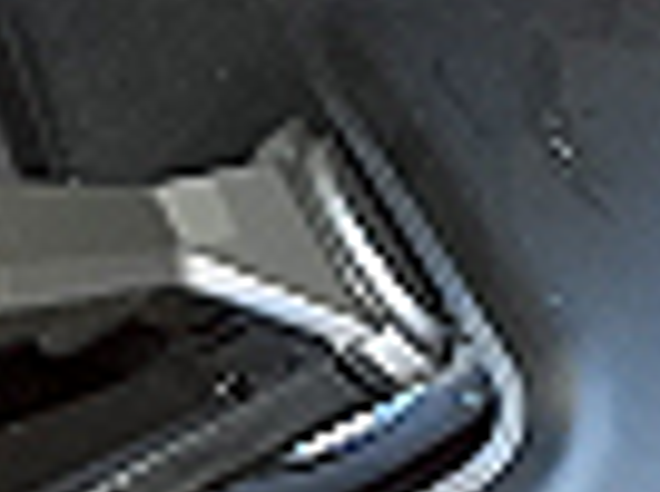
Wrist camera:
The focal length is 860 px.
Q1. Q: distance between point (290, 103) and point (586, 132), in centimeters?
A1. 16.0

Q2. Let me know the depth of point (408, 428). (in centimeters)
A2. 45.0

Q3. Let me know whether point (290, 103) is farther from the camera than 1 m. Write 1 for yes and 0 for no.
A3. 0

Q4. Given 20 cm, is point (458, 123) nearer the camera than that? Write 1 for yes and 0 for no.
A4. 0

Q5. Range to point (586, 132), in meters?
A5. 0.393

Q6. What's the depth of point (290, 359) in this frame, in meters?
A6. 0.295

